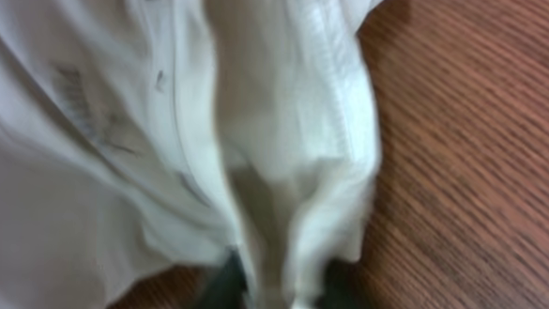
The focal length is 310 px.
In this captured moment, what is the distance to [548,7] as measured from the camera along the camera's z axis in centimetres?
9.3

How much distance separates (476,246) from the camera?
9.2cm

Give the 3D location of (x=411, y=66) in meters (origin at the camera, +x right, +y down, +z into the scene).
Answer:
(0.047, -0.031, 0.103)

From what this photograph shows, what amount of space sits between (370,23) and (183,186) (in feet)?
0.296

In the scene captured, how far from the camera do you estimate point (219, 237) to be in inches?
4.30

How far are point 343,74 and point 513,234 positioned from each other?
71mm

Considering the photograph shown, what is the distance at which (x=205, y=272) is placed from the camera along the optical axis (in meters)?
0.114

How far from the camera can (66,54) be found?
4.84 inches

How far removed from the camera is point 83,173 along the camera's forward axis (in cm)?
12.0

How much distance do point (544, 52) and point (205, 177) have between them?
117mm

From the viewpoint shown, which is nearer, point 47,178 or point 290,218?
point 290,218

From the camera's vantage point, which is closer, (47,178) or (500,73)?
(500,73)

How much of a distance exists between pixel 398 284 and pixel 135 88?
11.7cm

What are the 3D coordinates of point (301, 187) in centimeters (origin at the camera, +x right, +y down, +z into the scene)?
(0.9, 1.1, 10.2)

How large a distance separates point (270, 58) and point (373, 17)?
0.040 meters

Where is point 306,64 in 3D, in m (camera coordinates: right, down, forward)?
(0.011, -0.031, 0.103)

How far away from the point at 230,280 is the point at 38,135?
0.103 metres

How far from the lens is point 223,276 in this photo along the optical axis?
2.81 inches

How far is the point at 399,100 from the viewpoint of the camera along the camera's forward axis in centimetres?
10.3

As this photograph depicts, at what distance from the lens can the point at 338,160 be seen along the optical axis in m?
0.098

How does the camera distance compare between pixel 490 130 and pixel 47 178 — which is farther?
pixel 47 178
